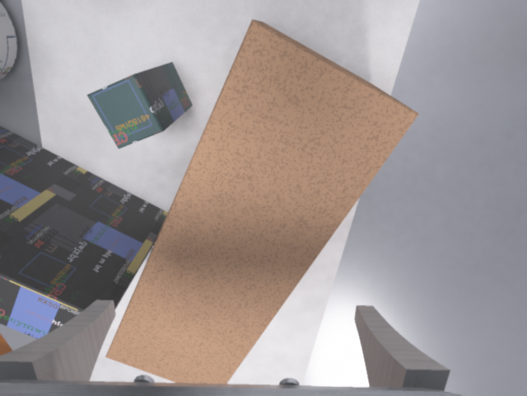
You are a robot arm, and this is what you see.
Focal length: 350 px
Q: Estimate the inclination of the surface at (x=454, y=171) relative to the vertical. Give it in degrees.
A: 90°
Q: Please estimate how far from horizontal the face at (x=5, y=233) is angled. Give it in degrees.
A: 90°
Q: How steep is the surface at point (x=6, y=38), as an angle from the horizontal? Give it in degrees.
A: 90°
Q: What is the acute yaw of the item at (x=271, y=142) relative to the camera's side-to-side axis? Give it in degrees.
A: 63°
